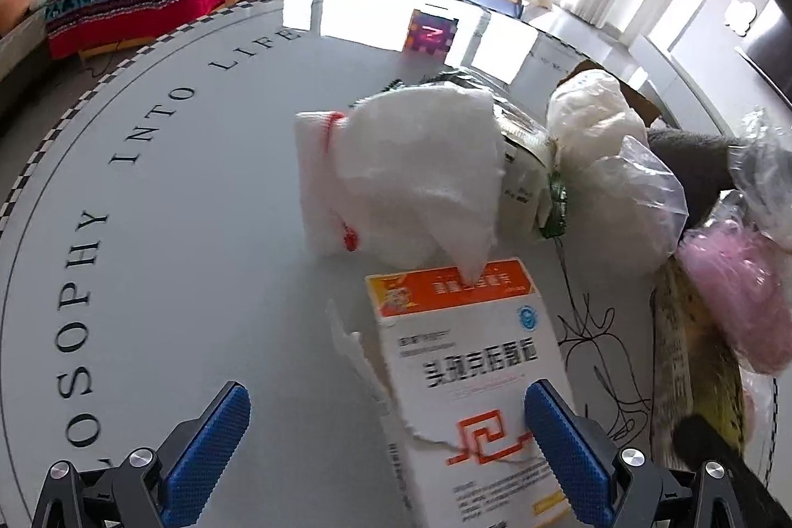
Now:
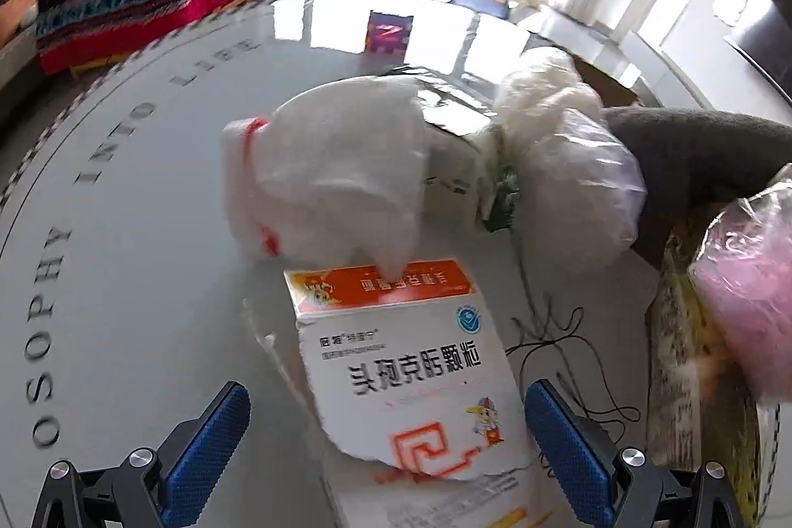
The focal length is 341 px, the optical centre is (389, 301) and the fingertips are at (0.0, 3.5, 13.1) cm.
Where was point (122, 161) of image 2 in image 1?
[160, 146]
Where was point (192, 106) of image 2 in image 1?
[235, 95]
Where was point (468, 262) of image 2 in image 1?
[526, 263]
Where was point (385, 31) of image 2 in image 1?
[429, 31]
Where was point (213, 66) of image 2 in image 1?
[254, 53]
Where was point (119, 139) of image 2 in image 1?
[157, 122]
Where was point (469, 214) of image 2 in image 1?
[528, 221]
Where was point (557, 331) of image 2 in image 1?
[594, 328]
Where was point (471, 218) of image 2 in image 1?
[530, 225]
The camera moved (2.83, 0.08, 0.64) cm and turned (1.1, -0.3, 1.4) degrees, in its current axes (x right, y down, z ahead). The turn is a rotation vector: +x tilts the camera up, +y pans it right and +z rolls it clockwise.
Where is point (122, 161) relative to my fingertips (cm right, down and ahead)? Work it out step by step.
In image 1: (160, 146)
Lens distortion: too large to triangulate
Estimated depth ≈ 14.1 cm
Right of the camera ≈ -15.8 cm
Down from the camera ≈ -8.2 cm
Offset = (right, down, depth) - fingertips = (-15.8, -8.2, 14.1) - (0.0, 3.5, 13.1) = (-15.8, -11.7, 1.0) cm
Would closing now pinch that exact spot? no
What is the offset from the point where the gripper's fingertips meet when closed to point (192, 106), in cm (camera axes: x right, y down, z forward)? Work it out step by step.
In image 1: (235, 95)
Lens distortion: too large to triangulate
Estimated depth ≈ 16.5 cm
Right of the camera ≈ -12.7 cm
Down from the camera ≈ -12.5 cm
Offset = (right, down, depth) - fingertips = (-12.7, -12.5, 16.5) - (0.0, 3.5, 13.1) = (-12.7, -16.0, 3.4) cm
Would closing now pinch that exact spot? no
